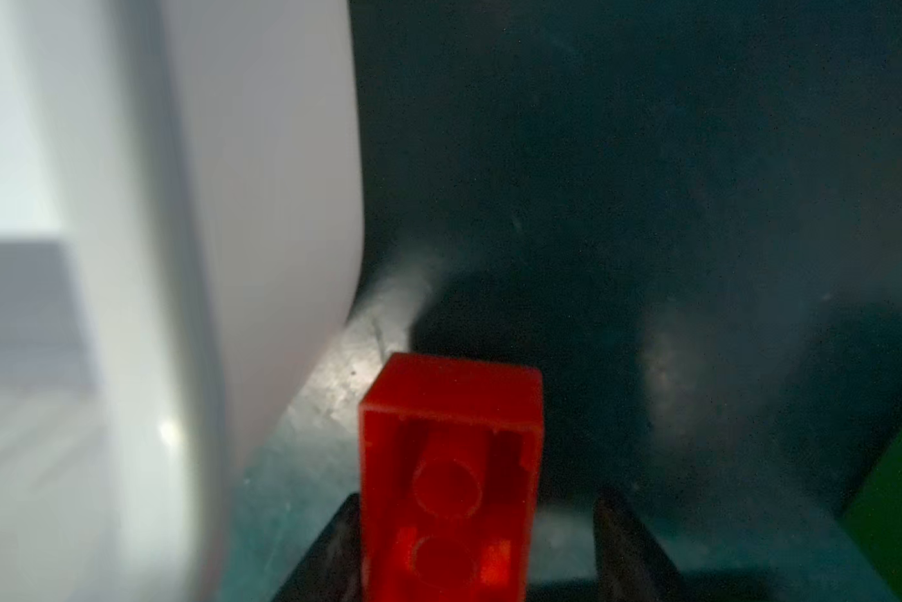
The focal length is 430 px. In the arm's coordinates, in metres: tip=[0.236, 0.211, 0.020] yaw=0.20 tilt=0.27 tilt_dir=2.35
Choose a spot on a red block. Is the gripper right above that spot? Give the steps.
Red block: pixel (450, 416)
Where the gripper would land: (468, 512)
Gap right in the image ≈ -0.001 m
Gap up in the image ≈ 0.030 m
Image right, in the arm's axes = (cos(yaw), sin(yaw)) = (cos(0.20), sin(0.20)) = (0.980, 0.199)
Image up, in the arm's axes = (-sin(yaw), cos(yaw)) = (-0.199, 0.980)
Move = gap right * image right + gap up * image up = -0.001 * (0.980, 0.199) + 0.030 * (-0.199, 0.980) = (-0.007, 0.029) m
Goal = tip + move = (0.236, 0.211) + (-0.007, 0.029) = (0.229, 0.240) m
Length of the move = sqrt((-0.007)^2 + 0.029^2) = 0.030 m
Lined up (within 0.02 m)? 0.030 >= 0.02, so no
